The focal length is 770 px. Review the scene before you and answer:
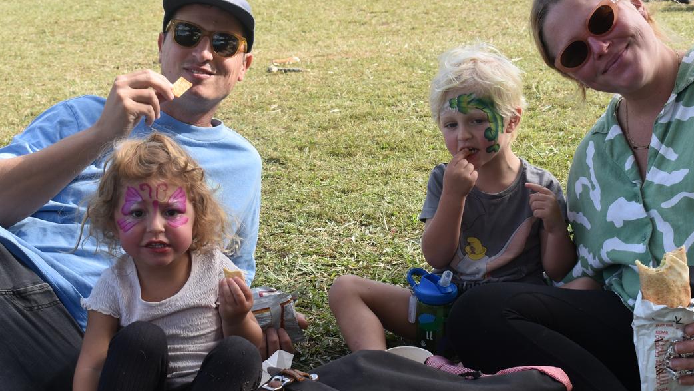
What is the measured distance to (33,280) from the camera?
3070 mm

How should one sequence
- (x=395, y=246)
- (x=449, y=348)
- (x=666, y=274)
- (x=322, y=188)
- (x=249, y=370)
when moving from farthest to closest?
(x=322, y=188) → (x=395, y=246) → (x=449, y=348) → (x=249, y=370) → (x=666, y=274)

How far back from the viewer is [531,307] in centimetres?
297

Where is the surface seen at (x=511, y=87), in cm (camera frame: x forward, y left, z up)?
(357, -76, 50)

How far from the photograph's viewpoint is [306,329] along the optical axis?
395 cm

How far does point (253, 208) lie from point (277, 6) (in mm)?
11593

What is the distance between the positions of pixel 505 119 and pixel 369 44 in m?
7.84

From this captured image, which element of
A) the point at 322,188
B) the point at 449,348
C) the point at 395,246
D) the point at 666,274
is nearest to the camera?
the point at 666,274

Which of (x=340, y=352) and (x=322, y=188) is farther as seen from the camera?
(x=322, y=188)

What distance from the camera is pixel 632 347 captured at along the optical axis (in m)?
2.90

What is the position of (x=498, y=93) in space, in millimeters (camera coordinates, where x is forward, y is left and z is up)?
(3536, -696, 468)

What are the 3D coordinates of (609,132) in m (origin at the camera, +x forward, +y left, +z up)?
(3.21, -1.10, 0.26)

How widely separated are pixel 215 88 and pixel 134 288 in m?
1.18

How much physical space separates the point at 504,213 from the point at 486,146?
0.32m

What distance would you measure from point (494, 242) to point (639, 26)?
3.80 feet

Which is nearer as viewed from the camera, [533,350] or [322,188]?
[533,350]

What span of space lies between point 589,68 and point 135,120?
1.85 m

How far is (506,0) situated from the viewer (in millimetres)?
13851

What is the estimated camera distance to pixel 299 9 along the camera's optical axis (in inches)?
567

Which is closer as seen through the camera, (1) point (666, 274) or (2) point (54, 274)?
(1) point (666, 274)

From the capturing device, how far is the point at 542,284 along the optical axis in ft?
10.9

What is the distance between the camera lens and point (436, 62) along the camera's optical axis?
9.56 metres

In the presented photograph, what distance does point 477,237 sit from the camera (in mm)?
3593
